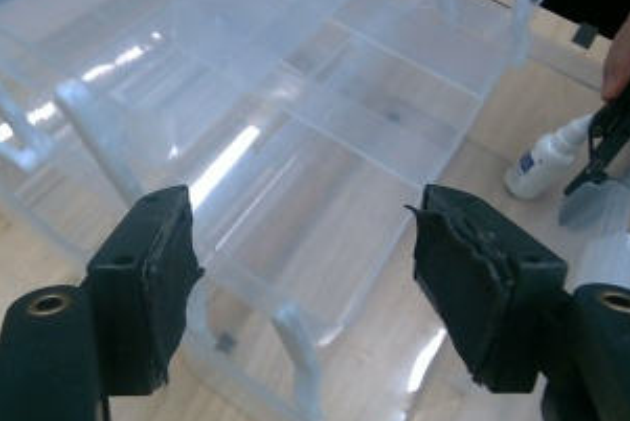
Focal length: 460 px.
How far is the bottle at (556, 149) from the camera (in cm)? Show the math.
Real size ~ 8.2 cm
Opposite edges: (513, 193), (592, 115)
Size in pixels = sqrt((592 - 513)**2 + (193 - 115)**2) = 111 px
Depth = focal length * real size / size in pixels = 460 * 8.2 / 111 = 34.0 cm
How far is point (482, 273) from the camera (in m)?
0.080
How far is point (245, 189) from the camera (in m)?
0.354
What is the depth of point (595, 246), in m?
0.265
